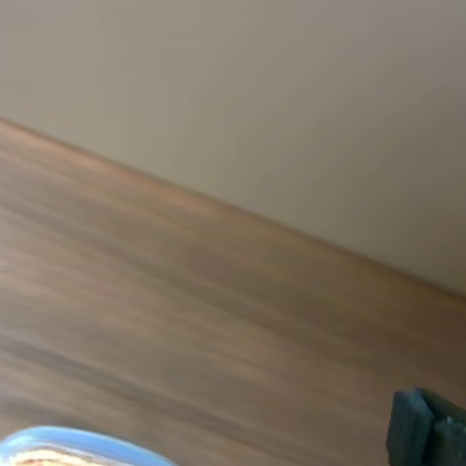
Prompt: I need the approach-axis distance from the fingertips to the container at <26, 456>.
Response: 16.8 centimetres.

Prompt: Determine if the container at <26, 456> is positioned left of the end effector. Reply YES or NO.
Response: YES.

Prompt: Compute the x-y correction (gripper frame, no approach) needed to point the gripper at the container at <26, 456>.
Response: Left by 11.5 centimetres, then down by 21.3 centimetres.

